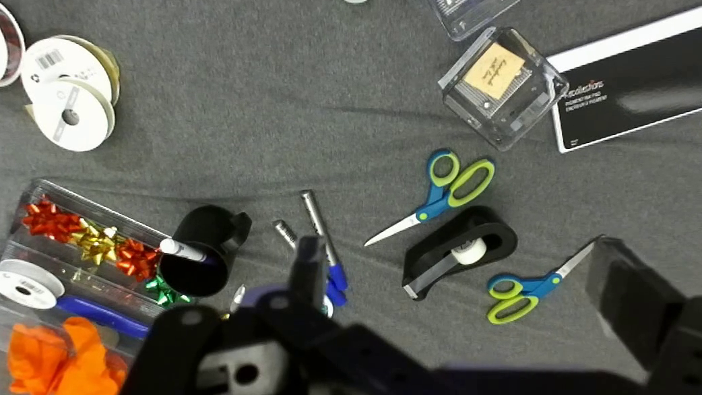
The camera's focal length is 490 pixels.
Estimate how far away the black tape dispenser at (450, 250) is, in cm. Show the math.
Actual span ~ 15.4 cm
Endpoints: (403, 275), (505, 223)
Span in pixels = sqrt((505 - 403)**2 + (275 - 223)**2) = 114 px
Distance = focal length * actual span / span in pixels = 490 * 15.4 / 114 = 66.2 cm
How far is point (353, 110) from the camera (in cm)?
60.9
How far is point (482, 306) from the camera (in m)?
0.77
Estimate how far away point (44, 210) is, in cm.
64.0
